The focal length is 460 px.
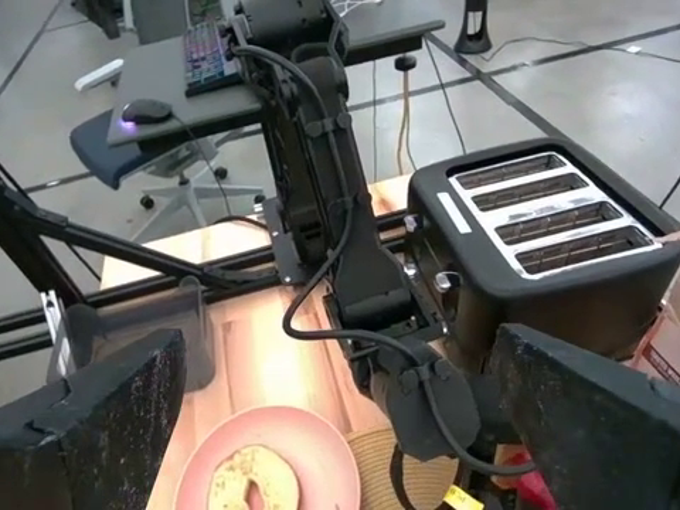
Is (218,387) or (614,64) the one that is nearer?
(218,387)

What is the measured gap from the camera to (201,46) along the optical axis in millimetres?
1228

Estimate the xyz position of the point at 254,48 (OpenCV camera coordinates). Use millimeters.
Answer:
(-68, -163, 358)

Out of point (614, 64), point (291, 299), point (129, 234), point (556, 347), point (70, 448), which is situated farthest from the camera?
point (614, 64)

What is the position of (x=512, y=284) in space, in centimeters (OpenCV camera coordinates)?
(16.3, 2.8, 45.3)

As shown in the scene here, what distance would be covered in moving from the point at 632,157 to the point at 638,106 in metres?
0.466

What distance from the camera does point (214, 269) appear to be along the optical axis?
26.30 inches

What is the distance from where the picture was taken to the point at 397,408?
12.30 inches

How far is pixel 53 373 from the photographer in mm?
543

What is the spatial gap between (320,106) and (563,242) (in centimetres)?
30.3

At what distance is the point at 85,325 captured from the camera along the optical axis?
60.5 cm

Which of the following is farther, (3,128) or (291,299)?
(3,128)

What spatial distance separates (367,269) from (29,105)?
12.940ft

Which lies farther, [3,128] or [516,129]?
[3,128]

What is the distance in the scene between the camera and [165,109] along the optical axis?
1.014 metres

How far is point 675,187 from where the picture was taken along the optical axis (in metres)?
1.963

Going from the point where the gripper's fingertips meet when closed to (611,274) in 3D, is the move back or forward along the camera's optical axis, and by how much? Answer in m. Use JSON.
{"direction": "forward", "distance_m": 0.344}

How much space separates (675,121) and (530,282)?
2.411 m

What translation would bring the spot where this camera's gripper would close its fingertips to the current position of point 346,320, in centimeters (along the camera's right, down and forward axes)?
(0.3, 3.5, 27.1)

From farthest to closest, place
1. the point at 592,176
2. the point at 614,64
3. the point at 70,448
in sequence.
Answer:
the point at 614,64, the point at 592,176, the point at 70,448

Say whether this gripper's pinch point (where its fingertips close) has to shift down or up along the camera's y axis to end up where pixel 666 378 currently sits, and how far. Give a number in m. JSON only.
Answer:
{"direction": "down", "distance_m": 0.078}

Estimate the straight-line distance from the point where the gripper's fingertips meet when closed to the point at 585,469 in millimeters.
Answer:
52

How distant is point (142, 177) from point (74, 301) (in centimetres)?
205.1

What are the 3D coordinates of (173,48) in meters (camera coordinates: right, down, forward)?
(-0.487, -0.601, 1.303)

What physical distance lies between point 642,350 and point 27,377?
2.007 m

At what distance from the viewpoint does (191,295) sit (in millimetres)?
618

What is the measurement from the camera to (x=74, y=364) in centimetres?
57.2
